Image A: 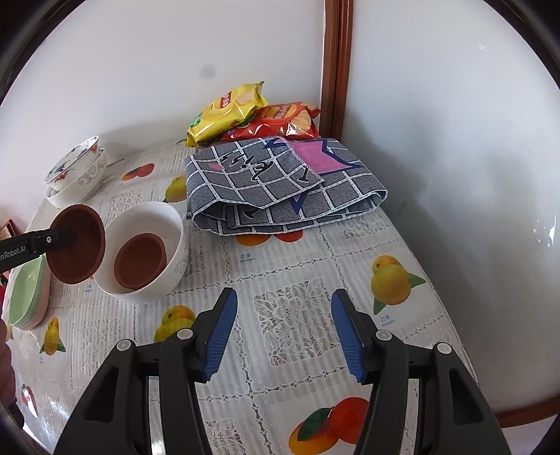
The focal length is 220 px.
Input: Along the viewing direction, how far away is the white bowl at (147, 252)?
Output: It's roughly 21.0cm from the lens.
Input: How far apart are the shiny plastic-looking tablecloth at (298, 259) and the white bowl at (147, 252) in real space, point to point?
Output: That's roughly 17.6cm.
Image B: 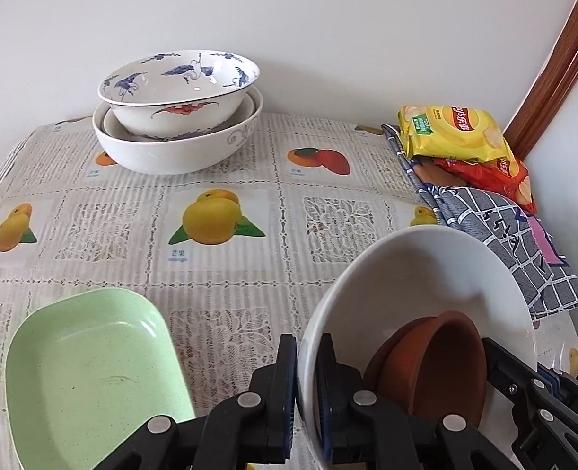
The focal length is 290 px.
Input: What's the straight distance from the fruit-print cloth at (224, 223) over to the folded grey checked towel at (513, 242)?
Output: roughly 37.4cm
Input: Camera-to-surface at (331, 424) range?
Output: Estimated at 6.6cm.
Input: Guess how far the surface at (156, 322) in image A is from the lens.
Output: Looks like 19.4cm.
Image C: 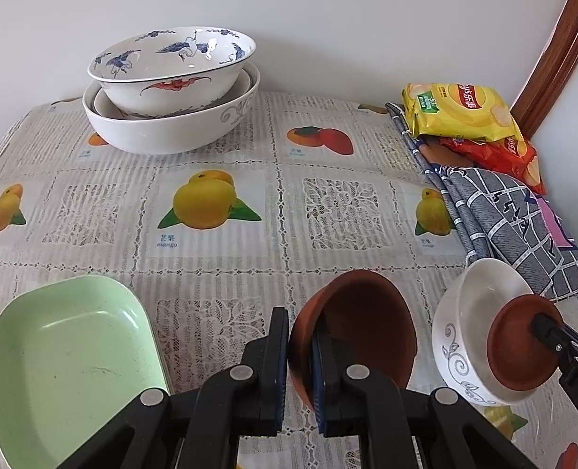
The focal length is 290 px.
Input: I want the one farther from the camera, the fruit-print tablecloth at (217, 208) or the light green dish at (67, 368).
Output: Looks like the fruit-print tablecloth.
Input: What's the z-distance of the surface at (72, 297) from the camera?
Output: Approximately 15.4cm.
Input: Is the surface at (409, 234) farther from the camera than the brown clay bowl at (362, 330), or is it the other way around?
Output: The surface at (409, 234) is the more distant one.
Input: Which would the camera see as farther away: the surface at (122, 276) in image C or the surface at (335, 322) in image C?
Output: The surface at (122, 276) in image C is the farther one.
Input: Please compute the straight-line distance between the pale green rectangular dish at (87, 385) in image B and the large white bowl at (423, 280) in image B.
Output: roughly 22.7cm
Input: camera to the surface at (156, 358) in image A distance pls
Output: Looks like 6.3cm.
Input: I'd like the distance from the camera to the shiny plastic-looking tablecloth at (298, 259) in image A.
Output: The shiny plastic-looking tablecloth at (298, 259) in image A sits about 24.9cm away.
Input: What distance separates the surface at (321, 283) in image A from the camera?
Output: 23.0cm, roughly.
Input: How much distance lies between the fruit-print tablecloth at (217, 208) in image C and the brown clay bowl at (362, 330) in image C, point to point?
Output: The distance is about 16.7cm.
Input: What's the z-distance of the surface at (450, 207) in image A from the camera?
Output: About 29.1cm from the camera.
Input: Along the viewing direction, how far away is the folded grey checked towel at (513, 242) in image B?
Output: Depth: 31.8cm.
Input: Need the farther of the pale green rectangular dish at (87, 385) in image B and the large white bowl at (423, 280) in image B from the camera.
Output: The pale green rectangular dish is the farther one.
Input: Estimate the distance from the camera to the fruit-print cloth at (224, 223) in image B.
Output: Roughly 27.1cm from the viewpoint.
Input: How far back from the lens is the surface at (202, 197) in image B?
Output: Approximately 28.0cm.
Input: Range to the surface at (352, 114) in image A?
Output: Maybe 47.5cm.
